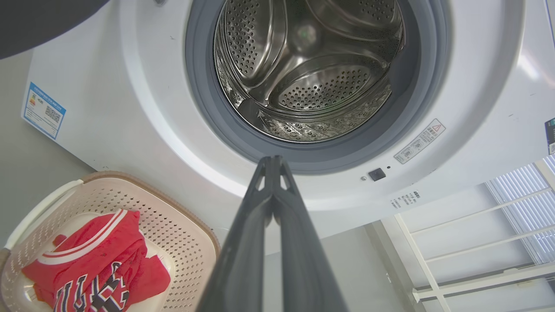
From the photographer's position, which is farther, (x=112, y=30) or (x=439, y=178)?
(x=439, y=178)

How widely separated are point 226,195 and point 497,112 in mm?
443

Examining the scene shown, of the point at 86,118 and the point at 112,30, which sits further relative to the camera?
the point at 86,118

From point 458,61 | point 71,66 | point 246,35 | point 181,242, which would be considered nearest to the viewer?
point 458,61

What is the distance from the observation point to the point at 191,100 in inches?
13.29

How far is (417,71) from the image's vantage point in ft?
0.886

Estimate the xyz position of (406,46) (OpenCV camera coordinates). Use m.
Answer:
(0.179, -0.141, 0.284)

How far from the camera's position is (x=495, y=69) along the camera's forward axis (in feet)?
0.795

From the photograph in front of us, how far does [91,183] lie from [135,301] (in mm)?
236

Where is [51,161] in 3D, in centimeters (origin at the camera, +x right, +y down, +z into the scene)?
(-45.6, 2.5, 41.4)

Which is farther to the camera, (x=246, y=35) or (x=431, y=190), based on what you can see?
(x=246, y=35)

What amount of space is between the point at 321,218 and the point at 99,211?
1.475ft

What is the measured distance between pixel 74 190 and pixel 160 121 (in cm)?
16.6

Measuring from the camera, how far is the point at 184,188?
43.4 centimetres

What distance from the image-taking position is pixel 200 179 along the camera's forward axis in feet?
1.351

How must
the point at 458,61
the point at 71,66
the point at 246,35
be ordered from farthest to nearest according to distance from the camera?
1. the point at 246,35
2. the point at 71,66
3. the point at 458,61

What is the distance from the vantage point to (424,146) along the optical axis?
326mm

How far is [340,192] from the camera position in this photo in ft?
1.336

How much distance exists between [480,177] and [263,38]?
601mm

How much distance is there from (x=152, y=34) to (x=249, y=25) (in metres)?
0.405

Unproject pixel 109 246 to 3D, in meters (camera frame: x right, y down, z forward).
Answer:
(-0.273, 0.159, 0.340)

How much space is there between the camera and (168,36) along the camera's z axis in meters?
0.285

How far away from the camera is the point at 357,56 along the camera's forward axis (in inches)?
24.31
